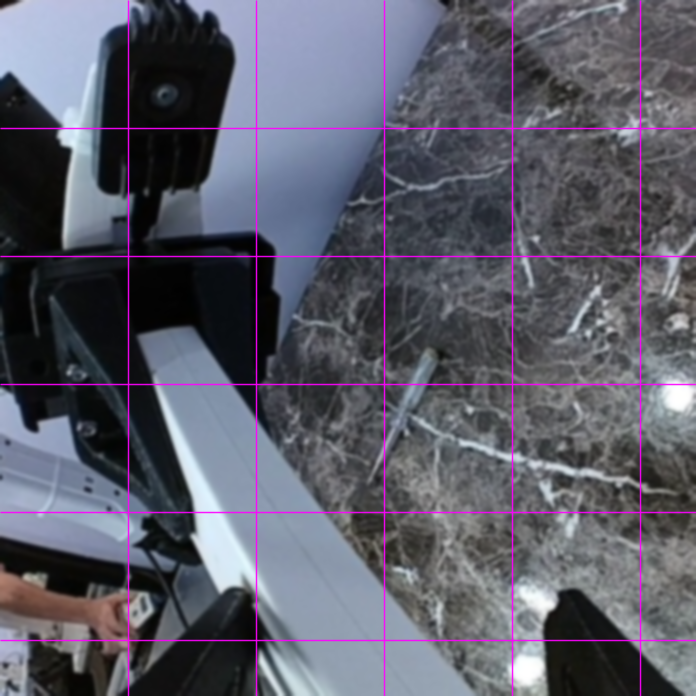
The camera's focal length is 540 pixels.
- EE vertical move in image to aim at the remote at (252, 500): up
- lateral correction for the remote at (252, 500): 2.9 centimeters to the left
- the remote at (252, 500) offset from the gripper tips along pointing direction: 1.4 centimeters
